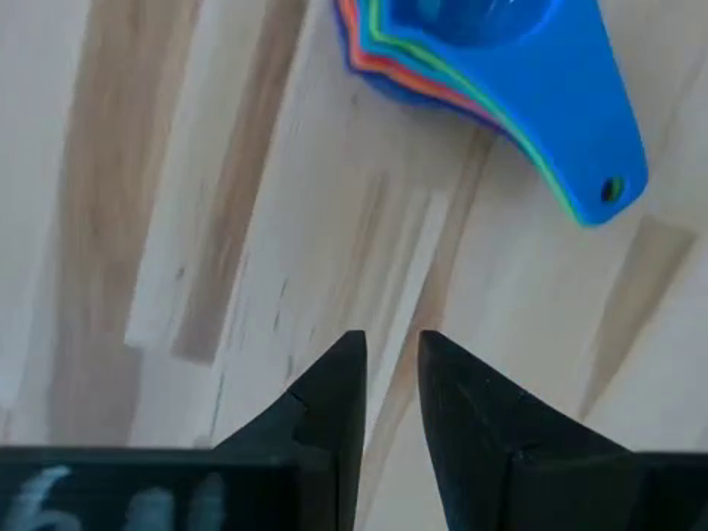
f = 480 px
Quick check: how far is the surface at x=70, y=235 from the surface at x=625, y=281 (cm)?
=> 27.1
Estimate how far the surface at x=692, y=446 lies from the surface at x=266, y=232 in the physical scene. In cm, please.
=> 25.9
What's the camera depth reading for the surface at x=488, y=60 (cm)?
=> 15.4
